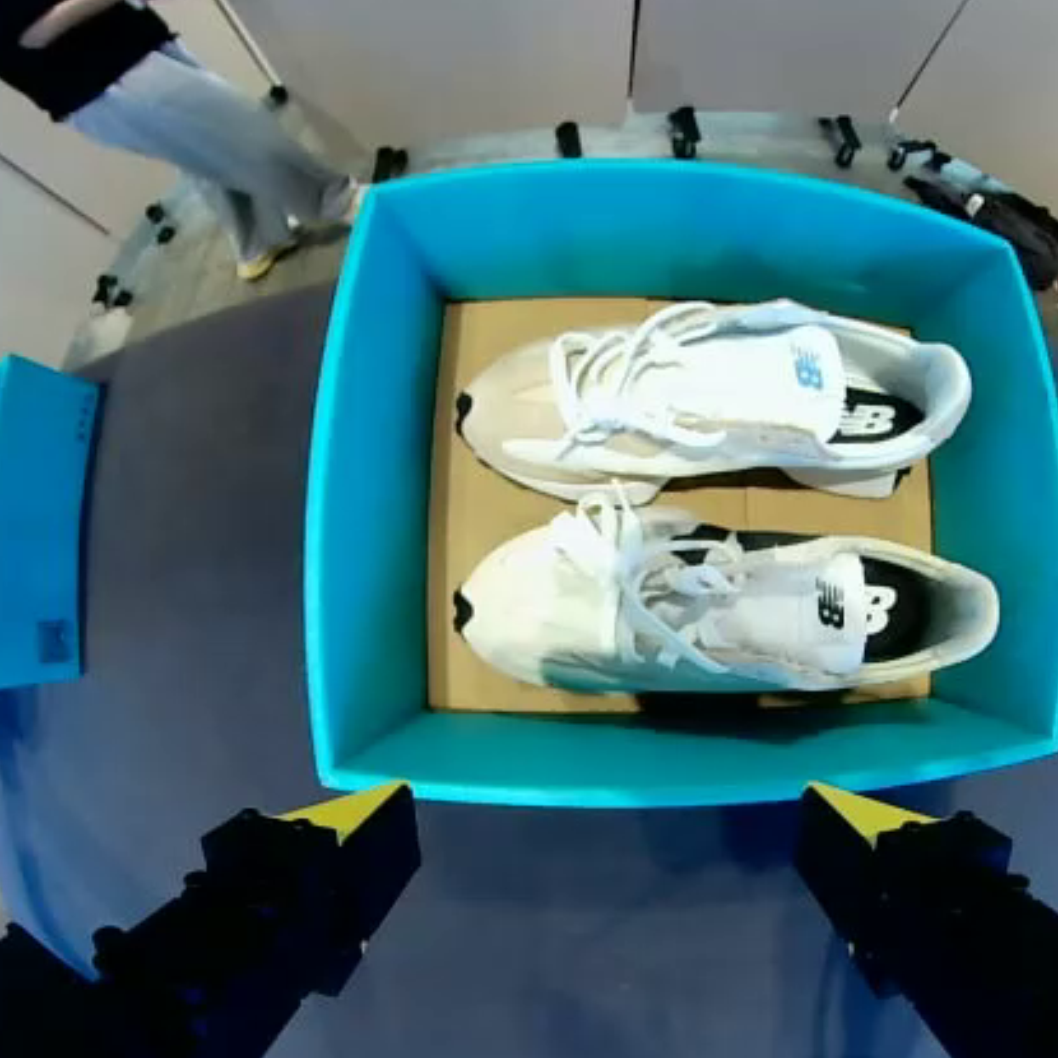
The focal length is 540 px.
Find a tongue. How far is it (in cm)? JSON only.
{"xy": [796, 613], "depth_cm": 23.1}
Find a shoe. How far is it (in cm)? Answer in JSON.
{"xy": [781, 383], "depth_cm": 23.6}
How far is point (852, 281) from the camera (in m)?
0.28
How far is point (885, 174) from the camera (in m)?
1.12
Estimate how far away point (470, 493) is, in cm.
33.6
